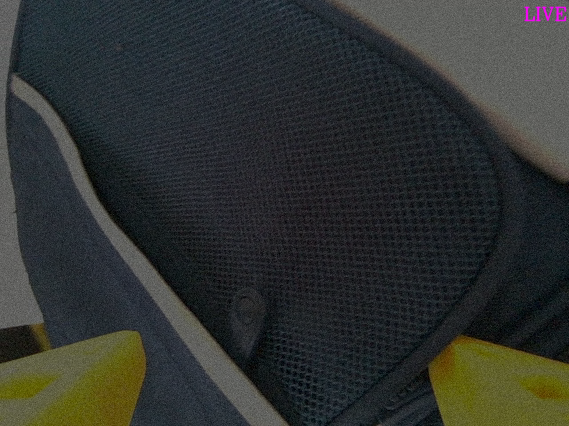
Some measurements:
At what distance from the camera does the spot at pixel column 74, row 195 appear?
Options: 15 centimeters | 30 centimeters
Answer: 15 centimeters
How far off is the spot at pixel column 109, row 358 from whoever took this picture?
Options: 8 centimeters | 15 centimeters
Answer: 8 centimeters
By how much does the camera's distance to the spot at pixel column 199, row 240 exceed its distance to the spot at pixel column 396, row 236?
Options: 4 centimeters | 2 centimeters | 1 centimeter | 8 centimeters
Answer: 4 centimeters
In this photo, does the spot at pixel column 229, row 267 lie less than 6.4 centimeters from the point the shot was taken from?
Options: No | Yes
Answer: No
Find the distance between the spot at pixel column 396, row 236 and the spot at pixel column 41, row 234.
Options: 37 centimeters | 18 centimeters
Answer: 18 centimeters
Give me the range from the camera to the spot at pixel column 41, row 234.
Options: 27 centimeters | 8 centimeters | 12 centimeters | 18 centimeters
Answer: 18 centimeters
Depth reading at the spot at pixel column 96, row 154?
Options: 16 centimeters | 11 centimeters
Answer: 16 centimeters
